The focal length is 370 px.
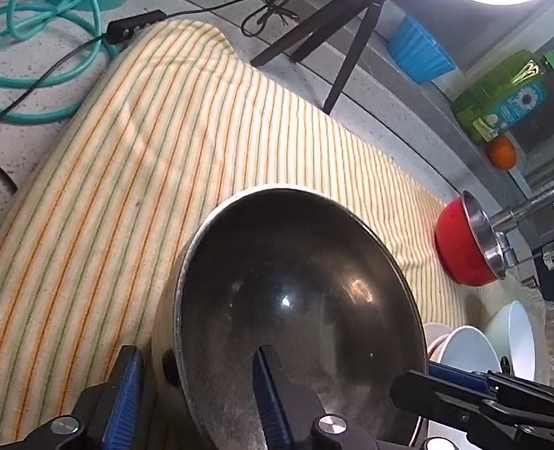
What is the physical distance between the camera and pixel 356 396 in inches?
7.20

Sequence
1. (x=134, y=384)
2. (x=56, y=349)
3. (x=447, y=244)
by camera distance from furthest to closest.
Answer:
(x=447, y=244), (x=56, y=349), (x=134, y=384)

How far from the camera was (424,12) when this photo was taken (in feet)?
1.771

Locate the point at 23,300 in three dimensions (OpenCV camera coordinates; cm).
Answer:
(-11.5, 3.3, 13.7)

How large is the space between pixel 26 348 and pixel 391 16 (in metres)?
0.661

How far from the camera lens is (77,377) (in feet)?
0.454

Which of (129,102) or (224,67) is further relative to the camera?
(224,67)

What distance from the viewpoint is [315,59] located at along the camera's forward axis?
0.490 meters

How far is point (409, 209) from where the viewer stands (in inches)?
15.85

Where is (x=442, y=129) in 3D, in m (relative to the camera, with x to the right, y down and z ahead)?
(0.289, -0.164, 0.575)

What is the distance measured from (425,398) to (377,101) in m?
0.479

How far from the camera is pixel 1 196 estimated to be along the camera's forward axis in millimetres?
177

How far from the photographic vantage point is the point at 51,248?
15.7 cm

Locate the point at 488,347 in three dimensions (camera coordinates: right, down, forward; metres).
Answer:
(0.196, 0.100, 0.280)

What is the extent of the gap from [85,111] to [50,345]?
0.145 metres

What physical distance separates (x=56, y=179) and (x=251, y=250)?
0.112 m

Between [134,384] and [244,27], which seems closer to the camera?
[134,384]

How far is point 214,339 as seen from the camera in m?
0.159

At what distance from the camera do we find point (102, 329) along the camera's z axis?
0.156m

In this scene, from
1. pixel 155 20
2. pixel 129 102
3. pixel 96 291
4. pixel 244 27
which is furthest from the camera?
pixel 244 27

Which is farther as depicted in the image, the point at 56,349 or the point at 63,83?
the point at 63,83

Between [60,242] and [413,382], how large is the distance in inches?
7.32

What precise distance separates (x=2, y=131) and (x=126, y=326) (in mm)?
163
